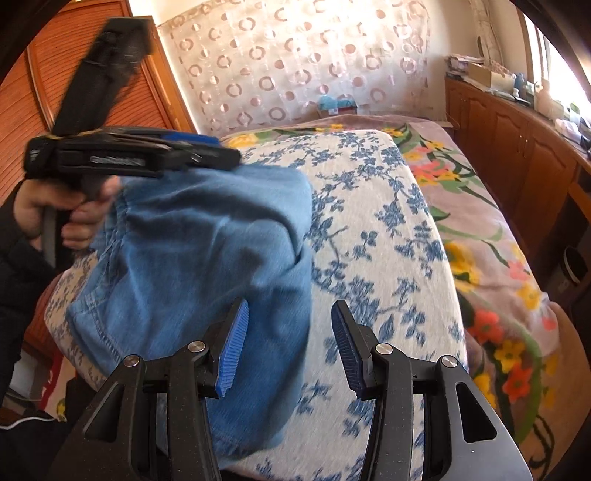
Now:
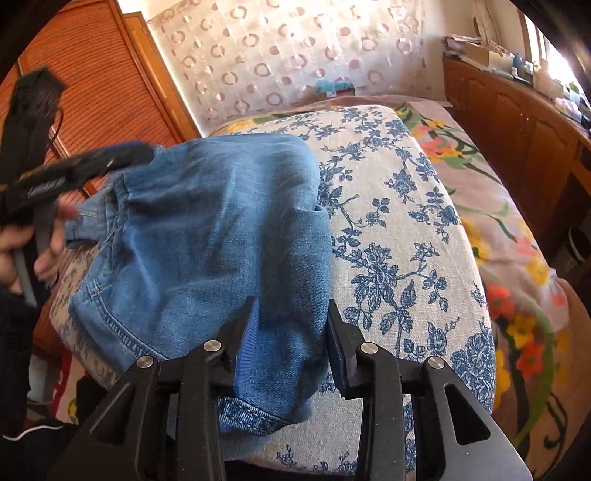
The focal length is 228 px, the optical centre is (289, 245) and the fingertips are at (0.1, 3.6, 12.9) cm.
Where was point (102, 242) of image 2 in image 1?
[101, 254]
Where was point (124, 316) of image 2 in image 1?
[117, 335]
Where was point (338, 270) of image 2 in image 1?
[322, 302]
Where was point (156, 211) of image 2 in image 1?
[152, 231]
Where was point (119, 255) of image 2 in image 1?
[116, 269]
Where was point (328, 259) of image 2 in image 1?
[312, 292]
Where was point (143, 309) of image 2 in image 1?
[134, 331]
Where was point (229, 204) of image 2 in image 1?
[221, 234]
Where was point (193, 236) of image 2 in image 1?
[185, 263]
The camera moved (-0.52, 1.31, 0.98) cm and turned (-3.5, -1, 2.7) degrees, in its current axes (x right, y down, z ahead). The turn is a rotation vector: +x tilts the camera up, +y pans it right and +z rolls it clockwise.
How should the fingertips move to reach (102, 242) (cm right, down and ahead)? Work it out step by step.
Match in image 1: (101, 254)
Lens distortion: too large to triangulate
Depth by eye ≈ 21.2 cm
Right of the camera ≈ -23.2 cm
Down from the camera ≈ -0.3 cm
From the fingertips = (right, down, depth) - fingertips = (-23.2, -0.3, 21.2) - (0.1, 3.6, 12.9) = (-23.3, -3.9, 8.3) cm
Between the fingers? no
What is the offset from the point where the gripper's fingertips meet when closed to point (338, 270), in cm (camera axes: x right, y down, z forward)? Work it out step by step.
Match in image 1: (322, 302)
Lens distortion: too large to triangulate
Depth by eye ≈ 15.7 cm
Right of the camera = (x - centre x) × depth / focal length = (338 - 289) × 15.7 / 228 = 3.4 cm
Down from the camera = (y - centre y) × depth / focal length = (270 - 245) × 15.7 / 228 = 1.7 cm
From the fingertips = (right, down, depth) - fingertips = (3.4, 1.7, 15.7) - (0.1, 3.6, 12.9) = (3.3, -1.9, 2.8) cm
Between the fingers? no
